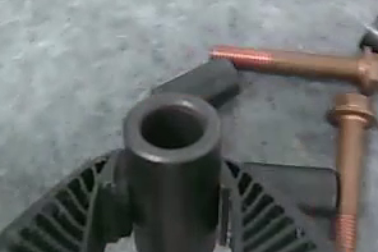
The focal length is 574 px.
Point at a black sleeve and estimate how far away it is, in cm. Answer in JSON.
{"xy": [170, 196], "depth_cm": 11.4}
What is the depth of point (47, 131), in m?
0.239
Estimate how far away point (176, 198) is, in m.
0.115
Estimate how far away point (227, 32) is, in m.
0.265
